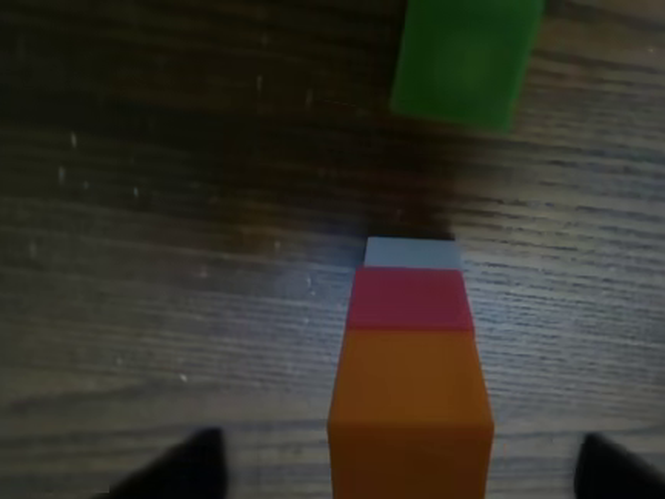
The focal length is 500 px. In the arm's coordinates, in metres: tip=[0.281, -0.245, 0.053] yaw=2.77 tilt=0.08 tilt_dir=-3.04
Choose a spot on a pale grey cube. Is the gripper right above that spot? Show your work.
Pale grey cube: pixel (413, 253)
Going straight down, the gripper lands at: (395, 463)
Gap right in the image: about 0.007 m
Gap up in the image: about 0.022 m
Image right, in the arm's axes = (cos(yaw), sin(yaw)) = (cos(2.77), sin(2.77)) = (-0.932, 0.363)
Image up, in the arm's axes = (-sin(yaw), cos(yaw)) = (-0.363, -0.932)
Move = gap right * image right + gap up * image up = 0.007 * (-0.932, 0.363) + 0.022 * (-0.363, -0.932) = (-0.015, -0.018) m
Goal = tip + move = (0.281, -0.245) + (-0.015, -0.018) = (0.266, -0.263) m
Length of the move = sqrt((-0.015)^2 + (-0.018)^2) = 0.023 m
Lined up (within 0.02 m)? 0.023 >= 0.02, so no
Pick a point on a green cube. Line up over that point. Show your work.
Green cube: pixel (468, 62)
Going straight down, the gripper lands at: (395, 463)
Gap right in the image: about 0.016 m
Gap up in the image: about 0.071 m
Image right, in the arm's axes = (cos(yaw), sin(yaw)) = (cos(2.77), sin(2.77)) = (-0.932, 0.363)
Image up, in the arm's axes = (-sin(yaw), cos(yaw)) = (-0.363, -0.932)
Move = gap right * image right + gap up * image up = 0.016 * (-0.932, 0.363) + 0.071 * (-0.363, -0.932) = (-0.041, -0.060) m
Goal = tip + move = (0.281, -0.245) + (-0.041, -0.060) = (0.240, -0.305) m
Length of the move = sqrt((-0.041)^2 + (-0.060)^2) = 0.073 m
Lined up already (within 0.02 m)? 0.073 >= 0.02, so no
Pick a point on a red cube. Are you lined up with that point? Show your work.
Red cube: pixel (408, 301)
Going straight down, the gripper lands at: (395, 463)
Gap right in the image: about 0.004 m
Gap up in the image: about 0.023 m
Image right, in the arm's axes = (cos(yaw), sin(yaw)) = (cos(2.77), sin(2.77)) = (-0.932, 0.363)
Image up, in the arm's axes = (-sin(yaw), cos(yaw)) = (-0.363, -0.932)
Move = gap right * image right + gap up * image up = 0.004 * (-0.932, 0.363) + 0.023 * (-0.363, -0.932) = (-0.012, -0.020) m
Goal = tip + move = (0.281, -0.245) + (-0.012, -0.020) = (0.269, -0.265) m
Length of the move = sqrt((-0.012)^2 + (-0.020)^2) = 0.023 m
Lined up (within 0.02 m)? 0.023 >= 0.02, so no
